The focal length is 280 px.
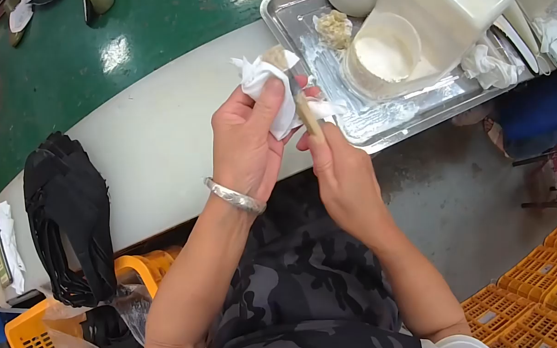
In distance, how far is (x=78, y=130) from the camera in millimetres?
402

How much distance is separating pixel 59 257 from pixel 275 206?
15.31 inches

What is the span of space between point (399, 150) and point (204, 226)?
109.5 centimetres

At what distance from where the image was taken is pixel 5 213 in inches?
15.68

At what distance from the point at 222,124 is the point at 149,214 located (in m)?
0.226

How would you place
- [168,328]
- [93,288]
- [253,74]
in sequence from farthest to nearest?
[93,288] > [168,328] > [253,74]

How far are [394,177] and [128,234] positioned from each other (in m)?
1.065

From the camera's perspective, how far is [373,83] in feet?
1.096

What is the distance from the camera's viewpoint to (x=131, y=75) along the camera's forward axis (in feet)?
1.521

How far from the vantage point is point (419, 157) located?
3.802ft

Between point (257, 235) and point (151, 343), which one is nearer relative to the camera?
point (151, 343)

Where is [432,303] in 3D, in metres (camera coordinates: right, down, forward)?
(0.181, 0.142, 0.265)

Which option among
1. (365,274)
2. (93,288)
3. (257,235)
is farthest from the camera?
(257,235)

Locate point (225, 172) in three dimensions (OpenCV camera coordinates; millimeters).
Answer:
(-42, -1, 224)

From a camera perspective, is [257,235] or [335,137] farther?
[257,235]

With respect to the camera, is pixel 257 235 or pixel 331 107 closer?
pixel 331 107

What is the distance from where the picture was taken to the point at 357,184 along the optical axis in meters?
0.255

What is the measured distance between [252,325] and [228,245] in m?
0.183

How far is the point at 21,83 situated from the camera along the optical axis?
502 mm

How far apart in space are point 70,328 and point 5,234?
1.583 feet

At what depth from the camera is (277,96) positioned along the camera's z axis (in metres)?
0.234

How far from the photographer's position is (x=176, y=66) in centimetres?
39.8

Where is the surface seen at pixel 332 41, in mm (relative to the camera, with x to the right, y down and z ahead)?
(78, -187, 363)
